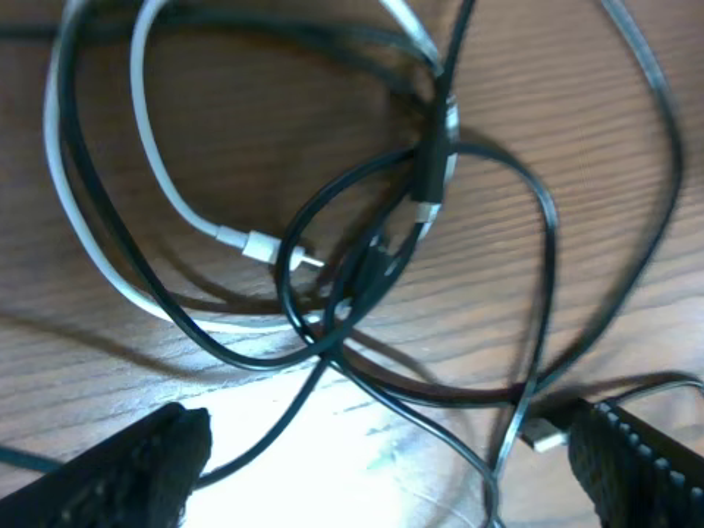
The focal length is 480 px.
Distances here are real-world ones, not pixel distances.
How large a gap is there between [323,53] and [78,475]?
0.126m

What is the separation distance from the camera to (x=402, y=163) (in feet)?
0.517

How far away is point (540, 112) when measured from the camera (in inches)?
6.63

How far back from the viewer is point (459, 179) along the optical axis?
0.164 m

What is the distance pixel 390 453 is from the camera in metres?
0.170

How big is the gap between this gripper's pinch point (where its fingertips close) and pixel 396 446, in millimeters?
82

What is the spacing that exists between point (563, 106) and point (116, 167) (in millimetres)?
151

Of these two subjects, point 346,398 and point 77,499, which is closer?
point 77,499

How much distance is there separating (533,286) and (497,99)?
0.070 meters

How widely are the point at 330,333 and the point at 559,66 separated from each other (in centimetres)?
12.6

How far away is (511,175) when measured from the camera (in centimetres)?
16.9

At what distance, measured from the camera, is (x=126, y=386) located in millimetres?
145

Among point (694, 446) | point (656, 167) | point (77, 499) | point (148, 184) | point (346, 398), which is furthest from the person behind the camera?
point (694, 446)

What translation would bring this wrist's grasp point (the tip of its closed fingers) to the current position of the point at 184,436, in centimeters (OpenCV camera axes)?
(-4.0, 0.0, 0.2)

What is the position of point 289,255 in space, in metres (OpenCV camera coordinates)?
(-0.019, -0.002, 0.149)

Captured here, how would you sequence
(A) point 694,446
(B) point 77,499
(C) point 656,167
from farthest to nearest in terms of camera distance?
(A) point 694,446 > (C) point 656,167 > (B) point 77,499

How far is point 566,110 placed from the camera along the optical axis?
0.171 metres

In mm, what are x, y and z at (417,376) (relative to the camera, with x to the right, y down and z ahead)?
(23, 40, 169)

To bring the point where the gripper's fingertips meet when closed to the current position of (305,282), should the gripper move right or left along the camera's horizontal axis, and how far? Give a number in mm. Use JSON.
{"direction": "left", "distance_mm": 22}

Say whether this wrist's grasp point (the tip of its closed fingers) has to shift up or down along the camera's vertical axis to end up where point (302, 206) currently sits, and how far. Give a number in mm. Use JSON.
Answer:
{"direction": "up", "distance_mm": 52}

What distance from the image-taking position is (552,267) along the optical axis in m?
0.177

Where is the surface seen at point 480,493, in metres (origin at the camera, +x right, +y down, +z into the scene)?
(0.050, 0.090, 0.182)

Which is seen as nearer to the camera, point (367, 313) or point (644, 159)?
point (367, 313)

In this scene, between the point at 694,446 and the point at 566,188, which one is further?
the point at 694,446

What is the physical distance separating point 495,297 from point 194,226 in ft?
0.346

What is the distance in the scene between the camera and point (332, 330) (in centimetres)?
15.4

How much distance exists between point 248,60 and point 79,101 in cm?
4.6
